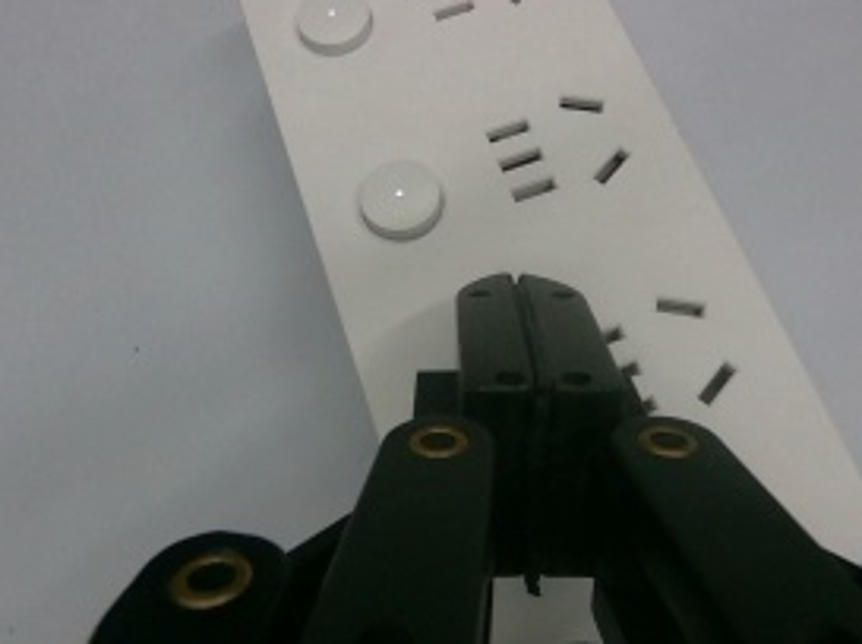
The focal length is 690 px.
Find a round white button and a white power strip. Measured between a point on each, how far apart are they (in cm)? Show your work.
Round white button: at (405, 197), depth ≈ 12.1 cm
White power strip: at (557, 194), depth ≈ 12.2 cm
Difference across the image ≈ 2.7 cm
Depth difference = 12.2 − 12.1 = 0.1 cm
Straight-line distance = √(difference across the image² + depth difference²) = √(2.7² + 0.1²) = 2.7 cm
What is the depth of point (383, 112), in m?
0.129
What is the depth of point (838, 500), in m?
0.103
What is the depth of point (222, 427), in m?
0.142
